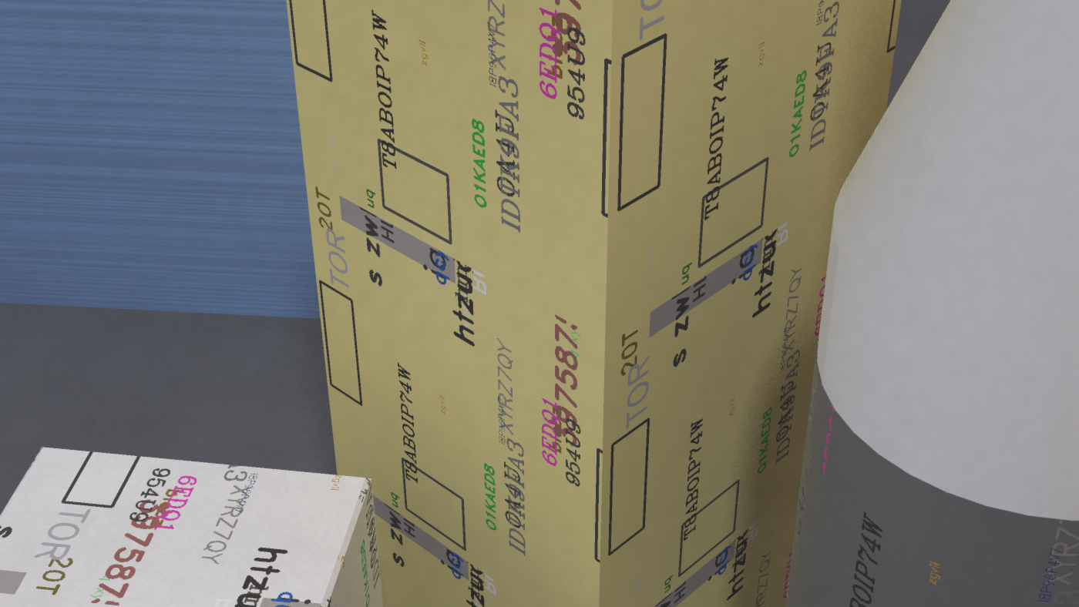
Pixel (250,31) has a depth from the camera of 38.0 cm.
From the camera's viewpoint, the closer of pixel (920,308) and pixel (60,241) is pixel (920,308).
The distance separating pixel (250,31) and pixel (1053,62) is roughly 24.2 cm.
